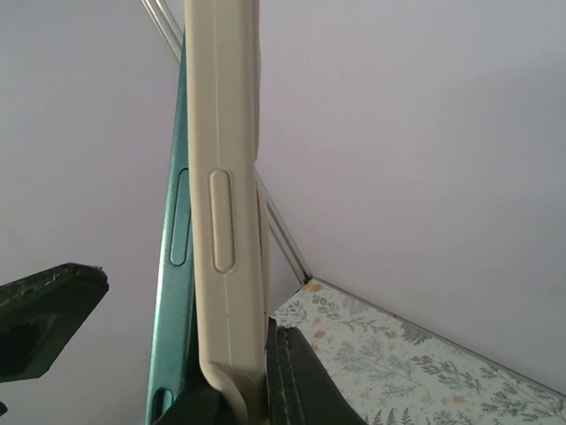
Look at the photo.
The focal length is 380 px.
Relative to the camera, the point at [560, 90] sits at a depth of 29.2 cm.
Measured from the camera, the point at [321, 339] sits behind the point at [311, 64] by 23.3 cm.
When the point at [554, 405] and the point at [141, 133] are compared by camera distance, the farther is the point at [141, 133].
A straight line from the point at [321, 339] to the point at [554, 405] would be 35.0 cm long.
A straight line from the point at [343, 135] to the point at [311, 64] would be 10.0 cm long.
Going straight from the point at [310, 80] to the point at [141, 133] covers 36.6 cm.
